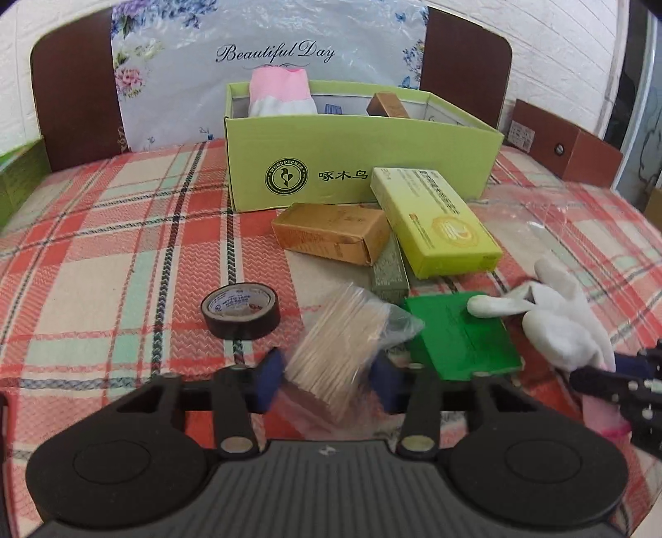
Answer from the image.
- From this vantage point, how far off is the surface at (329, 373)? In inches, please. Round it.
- 5 in
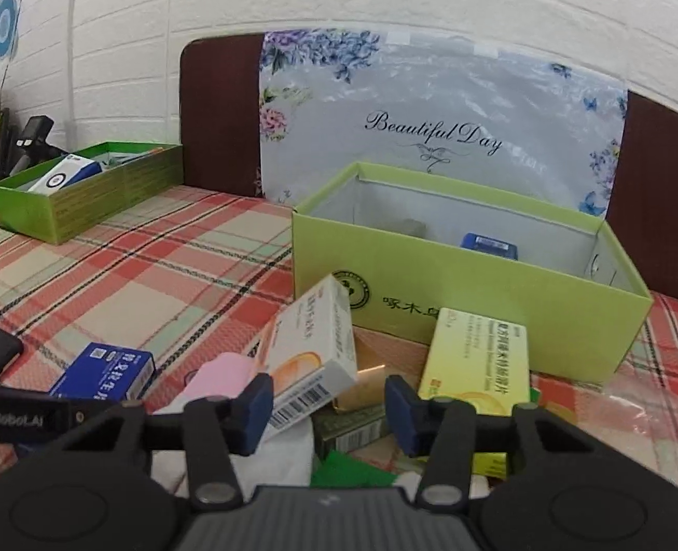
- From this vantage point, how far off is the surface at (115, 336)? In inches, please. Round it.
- 11 in
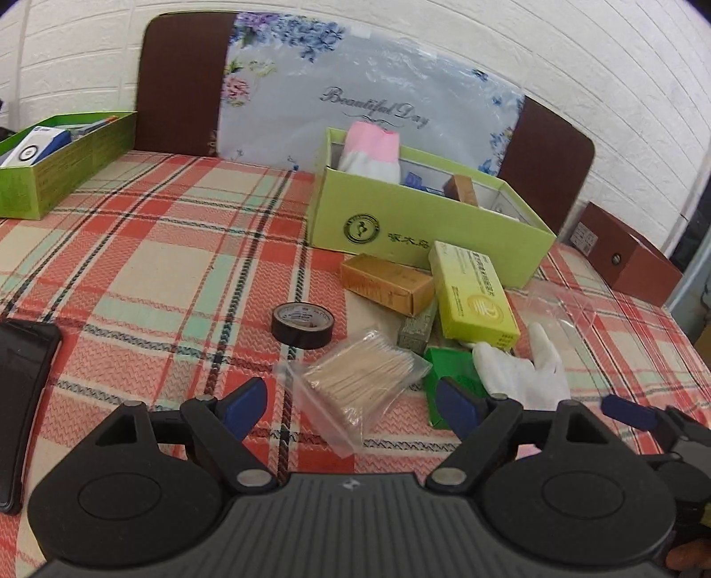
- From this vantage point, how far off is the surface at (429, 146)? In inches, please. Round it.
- 20 in
